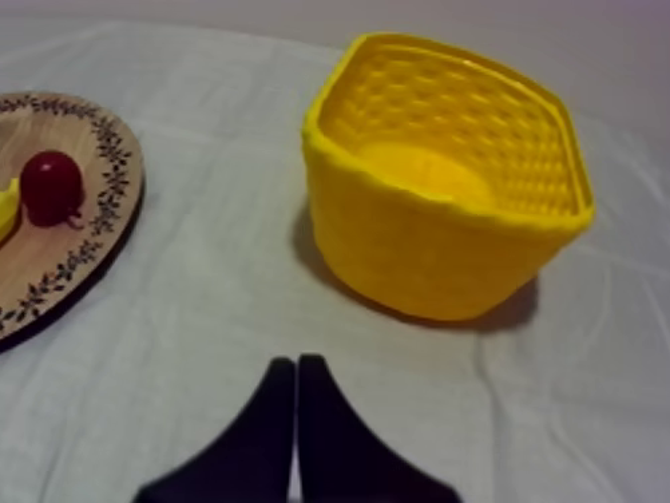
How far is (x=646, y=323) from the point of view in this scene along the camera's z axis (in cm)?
37.6

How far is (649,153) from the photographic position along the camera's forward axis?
59.5 centimetres

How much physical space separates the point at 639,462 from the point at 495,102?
31.2 cm

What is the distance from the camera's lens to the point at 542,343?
13.52 inches

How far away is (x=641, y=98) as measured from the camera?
1.989 ft

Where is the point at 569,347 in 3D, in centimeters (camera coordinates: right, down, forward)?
(16.9, 6.9, 34.5)

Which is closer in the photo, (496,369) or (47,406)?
(47,406)

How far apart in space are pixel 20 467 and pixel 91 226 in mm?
170

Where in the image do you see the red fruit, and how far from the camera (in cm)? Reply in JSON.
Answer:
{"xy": [51, 185], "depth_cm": 31.5}

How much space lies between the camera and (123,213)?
13.31 inches

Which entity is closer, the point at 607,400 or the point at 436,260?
the point at 436,260

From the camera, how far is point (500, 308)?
1.180ft

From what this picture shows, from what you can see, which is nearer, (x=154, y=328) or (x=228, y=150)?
(x=154, y=328)

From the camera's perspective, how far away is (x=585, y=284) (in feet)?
1.296

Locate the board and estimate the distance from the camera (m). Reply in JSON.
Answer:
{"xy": [80, 281], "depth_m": 0.294}

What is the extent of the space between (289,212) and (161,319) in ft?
0.437

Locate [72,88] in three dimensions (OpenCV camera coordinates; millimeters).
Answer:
(-268, -168, 466)

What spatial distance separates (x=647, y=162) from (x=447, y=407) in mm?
483

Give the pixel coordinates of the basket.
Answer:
(443, 187)

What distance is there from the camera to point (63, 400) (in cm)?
25.3
